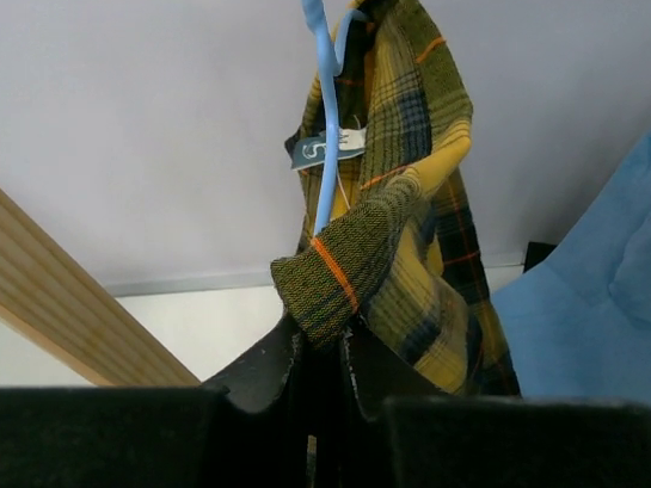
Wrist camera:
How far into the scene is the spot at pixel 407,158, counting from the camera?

14.7 cm

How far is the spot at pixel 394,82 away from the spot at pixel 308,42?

32.0 cm

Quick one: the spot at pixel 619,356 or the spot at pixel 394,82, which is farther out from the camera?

the spot at pixel 619,356

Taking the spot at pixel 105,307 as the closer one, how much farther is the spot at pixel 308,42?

14.8 cm

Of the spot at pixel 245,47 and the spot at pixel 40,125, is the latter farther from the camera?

yes

